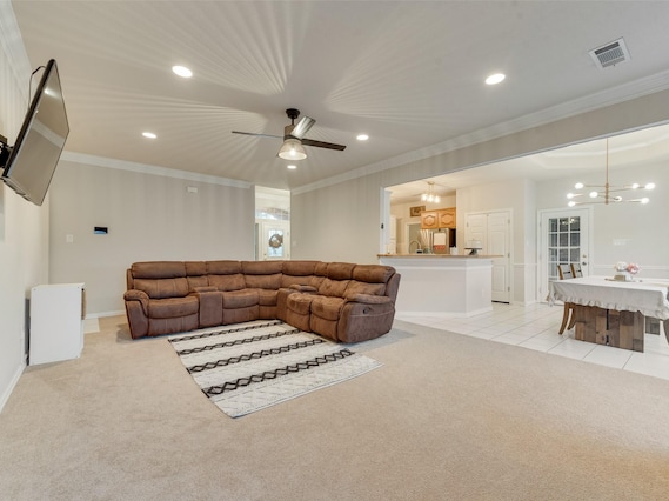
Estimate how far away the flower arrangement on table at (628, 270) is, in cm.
406.6
